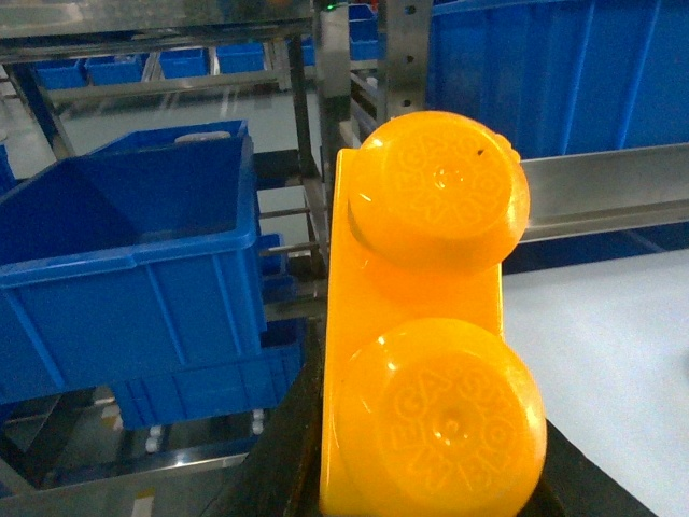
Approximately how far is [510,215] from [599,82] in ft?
1.47

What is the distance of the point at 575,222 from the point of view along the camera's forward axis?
1.616 feet

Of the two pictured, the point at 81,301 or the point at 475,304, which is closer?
the point at 475,304

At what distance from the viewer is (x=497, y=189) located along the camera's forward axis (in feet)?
0.20

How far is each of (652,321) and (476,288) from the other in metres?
0.55

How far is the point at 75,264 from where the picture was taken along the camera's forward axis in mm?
398

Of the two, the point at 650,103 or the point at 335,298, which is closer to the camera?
the point at 335,298

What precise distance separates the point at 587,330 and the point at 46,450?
3.421 feet

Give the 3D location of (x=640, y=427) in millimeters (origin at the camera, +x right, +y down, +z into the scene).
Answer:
(274, 150, 402)

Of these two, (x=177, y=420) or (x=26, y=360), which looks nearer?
(x=26, y=360)

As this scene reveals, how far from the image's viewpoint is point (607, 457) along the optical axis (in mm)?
381

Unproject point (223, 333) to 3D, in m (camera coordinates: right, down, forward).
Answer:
(-0.141, 0.073, 0.482)

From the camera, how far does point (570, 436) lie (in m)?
0.40

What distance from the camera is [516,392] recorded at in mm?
60

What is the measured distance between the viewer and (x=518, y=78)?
0.45m

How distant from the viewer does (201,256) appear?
0.43m

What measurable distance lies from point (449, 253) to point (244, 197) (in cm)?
48.9

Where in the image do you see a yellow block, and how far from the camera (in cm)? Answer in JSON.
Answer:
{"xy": [431, 324], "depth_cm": 6.4}
